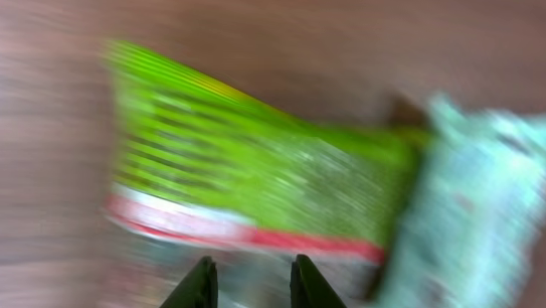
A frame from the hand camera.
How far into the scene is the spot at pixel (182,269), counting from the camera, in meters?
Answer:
Roughly 0.160 meters from the viewpoint.
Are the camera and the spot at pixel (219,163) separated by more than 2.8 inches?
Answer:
yes
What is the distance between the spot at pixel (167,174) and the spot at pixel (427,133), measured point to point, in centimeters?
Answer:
Straight line: 13.9 centimeters.
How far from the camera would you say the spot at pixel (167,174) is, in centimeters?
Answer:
Depth: 14.5 centimeters.
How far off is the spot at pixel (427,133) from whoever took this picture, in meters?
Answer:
Somewhere near 0.182 meters.
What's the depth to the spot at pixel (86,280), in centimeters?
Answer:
It's roughly 14.7 centimeters from the lens.
